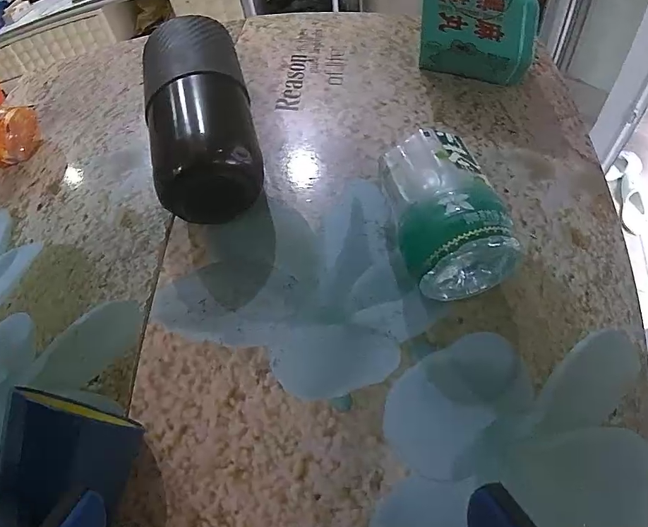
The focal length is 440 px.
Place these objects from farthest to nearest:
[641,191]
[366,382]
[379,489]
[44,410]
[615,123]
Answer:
[641,191], [615,123], [366,382], [379,489], [44,410]

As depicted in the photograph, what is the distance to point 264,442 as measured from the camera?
21.0 cm

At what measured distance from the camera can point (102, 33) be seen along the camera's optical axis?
1.51 metres

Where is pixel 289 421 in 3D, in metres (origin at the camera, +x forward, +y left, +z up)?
(0.215, 0.018, -0.082)

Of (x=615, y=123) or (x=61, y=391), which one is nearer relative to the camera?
(x=61, y=391)

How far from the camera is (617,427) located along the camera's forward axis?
201 mm

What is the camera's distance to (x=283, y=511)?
19.1 cm

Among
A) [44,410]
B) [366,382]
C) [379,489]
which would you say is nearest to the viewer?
[44,410]

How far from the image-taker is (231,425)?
215 millimetres

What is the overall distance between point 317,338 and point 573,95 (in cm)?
157.3

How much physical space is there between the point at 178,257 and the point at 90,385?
9.9cm

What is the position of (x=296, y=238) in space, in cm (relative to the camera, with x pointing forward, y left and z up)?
(27.2, 1.7, 1.6)

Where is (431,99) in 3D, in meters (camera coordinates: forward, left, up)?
(0.338, -0.090, 0.140)

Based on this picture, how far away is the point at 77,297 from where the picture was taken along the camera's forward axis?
0.26 meters

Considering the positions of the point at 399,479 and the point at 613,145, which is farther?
the point at 613,145

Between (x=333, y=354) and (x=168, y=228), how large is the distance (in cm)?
14.4

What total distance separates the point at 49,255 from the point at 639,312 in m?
0.43

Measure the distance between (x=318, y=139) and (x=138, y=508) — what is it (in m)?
0.27

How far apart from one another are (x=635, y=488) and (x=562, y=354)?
96 millimetres

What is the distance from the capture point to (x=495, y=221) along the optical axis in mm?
199

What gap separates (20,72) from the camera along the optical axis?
5.406 ft

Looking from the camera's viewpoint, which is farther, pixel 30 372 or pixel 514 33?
pixel 514 33

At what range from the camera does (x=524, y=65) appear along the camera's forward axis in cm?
29.8
